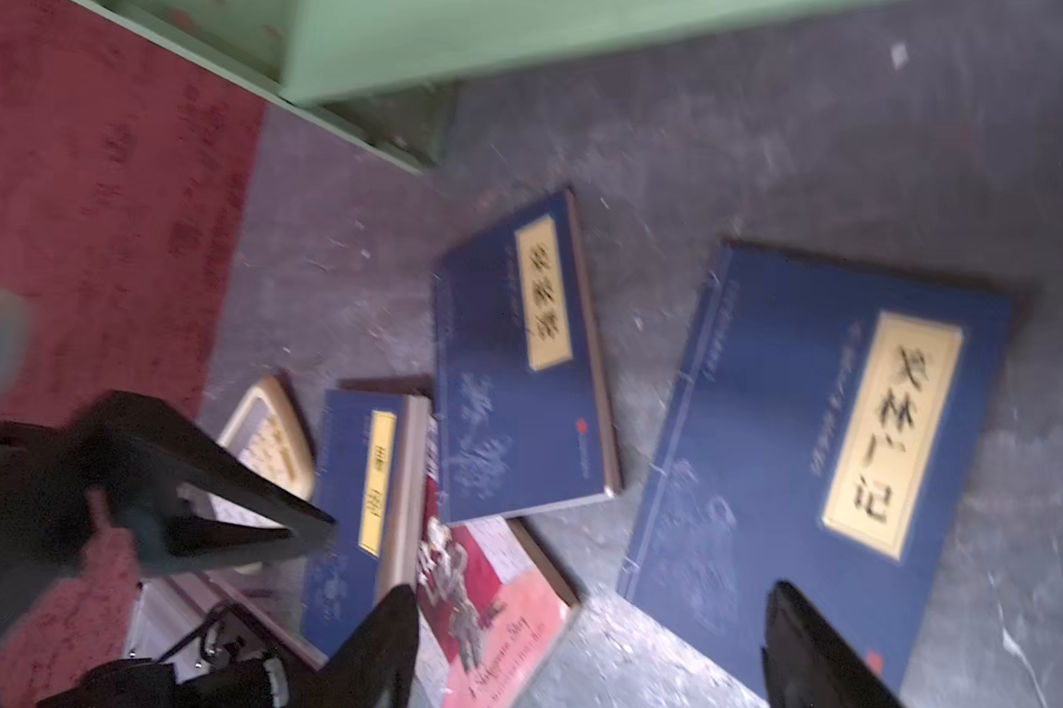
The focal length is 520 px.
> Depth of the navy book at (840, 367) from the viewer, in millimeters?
237 mm
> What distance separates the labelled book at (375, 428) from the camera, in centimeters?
38 cm
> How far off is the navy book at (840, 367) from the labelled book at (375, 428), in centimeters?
31 cm
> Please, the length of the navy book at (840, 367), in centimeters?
19 cm
